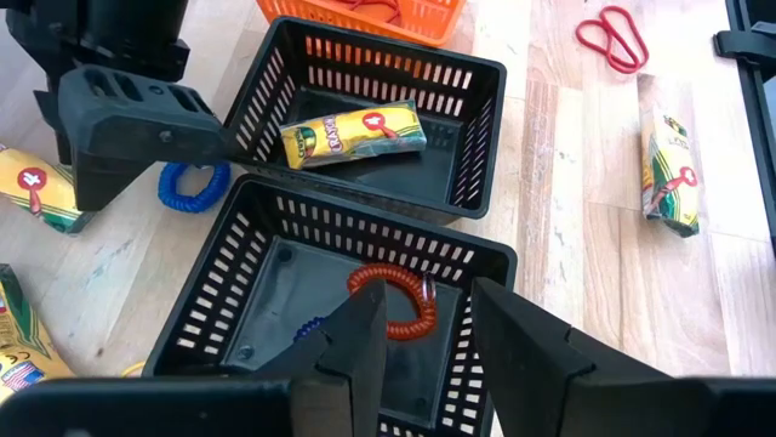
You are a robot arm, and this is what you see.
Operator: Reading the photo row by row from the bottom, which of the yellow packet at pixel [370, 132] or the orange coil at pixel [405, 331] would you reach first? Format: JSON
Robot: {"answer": "the orange coil"}
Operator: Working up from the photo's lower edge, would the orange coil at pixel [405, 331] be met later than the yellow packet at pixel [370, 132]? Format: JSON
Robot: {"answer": "no"}
